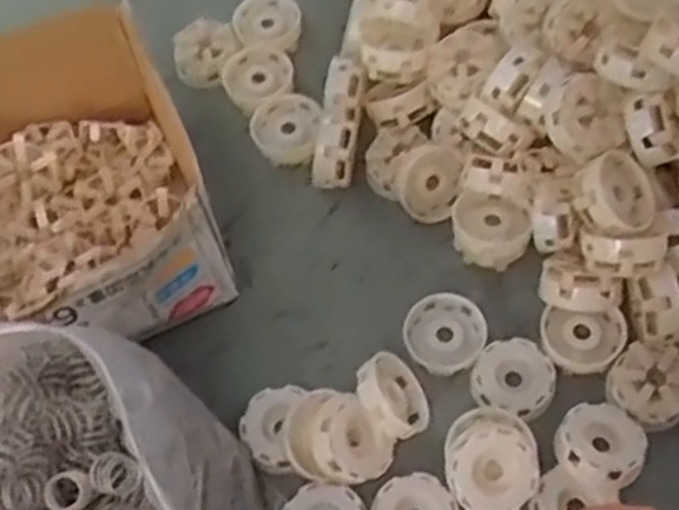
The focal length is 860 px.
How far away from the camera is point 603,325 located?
0.71m

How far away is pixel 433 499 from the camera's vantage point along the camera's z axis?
65.1cm

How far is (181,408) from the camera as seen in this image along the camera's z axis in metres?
0.58

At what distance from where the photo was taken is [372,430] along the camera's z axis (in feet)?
2.19

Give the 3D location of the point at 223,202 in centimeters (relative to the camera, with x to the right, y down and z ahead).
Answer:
(-11.0, -5.0, 82.8)

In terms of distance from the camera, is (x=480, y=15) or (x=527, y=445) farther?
(x=480, y=15)

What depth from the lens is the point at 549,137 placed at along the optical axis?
2.318 ft

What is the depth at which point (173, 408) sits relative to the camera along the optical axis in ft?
1.85

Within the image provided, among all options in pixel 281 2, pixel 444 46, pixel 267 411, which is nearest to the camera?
pixel 267 411

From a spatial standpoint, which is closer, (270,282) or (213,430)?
(213,430)

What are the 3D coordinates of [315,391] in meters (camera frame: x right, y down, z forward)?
(-0.018, 0.109, 0.684)

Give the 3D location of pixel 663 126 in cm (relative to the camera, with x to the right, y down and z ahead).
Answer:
(26.0, -10.4, 67.9)

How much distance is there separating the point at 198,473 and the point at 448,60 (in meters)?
0.42

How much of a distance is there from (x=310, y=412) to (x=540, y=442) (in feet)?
0.60

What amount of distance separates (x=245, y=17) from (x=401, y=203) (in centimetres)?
28.8

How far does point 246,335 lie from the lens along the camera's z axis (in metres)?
0.76

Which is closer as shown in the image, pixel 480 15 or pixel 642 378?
pixel 642 378

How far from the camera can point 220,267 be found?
721 millimetres

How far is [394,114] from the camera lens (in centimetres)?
80.0

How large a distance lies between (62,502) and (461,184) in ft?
1.41

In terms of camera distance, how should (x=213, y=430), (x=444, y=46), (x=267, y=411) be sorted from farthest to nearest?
(x=444, y=46) > (x=267, y=411) > (x=213, y=430)

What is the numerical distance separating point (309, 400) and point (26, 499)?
0.779ft

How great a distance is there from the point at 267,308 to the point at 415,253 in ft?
0.47
